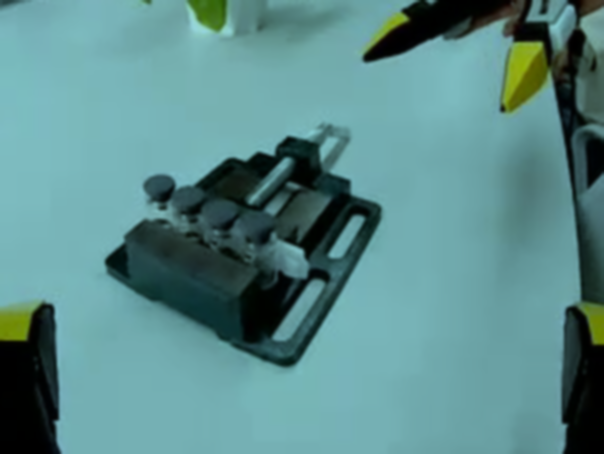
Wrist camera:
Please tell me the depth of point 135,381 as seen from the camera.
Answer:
21.6 cm.
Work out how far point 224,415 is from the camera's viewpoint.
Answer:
20.7 cm.
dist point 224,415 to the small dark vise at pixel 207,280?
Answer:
7.0 cm.
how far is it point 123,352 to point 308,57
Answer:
49.4 cm.
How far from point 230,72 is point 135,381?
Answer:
42.9 cm.
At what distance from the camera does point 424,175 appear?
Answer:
37.8 cm.
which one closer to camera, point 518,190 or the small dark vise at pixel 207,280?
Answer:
The small dark vise at pixel 207,280.
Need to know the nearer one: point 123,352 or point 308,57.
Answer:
Point 123,352.
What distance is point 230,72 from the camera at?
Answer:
53.9 cm.
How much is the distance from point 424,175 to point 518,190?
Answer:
8.9 cm.
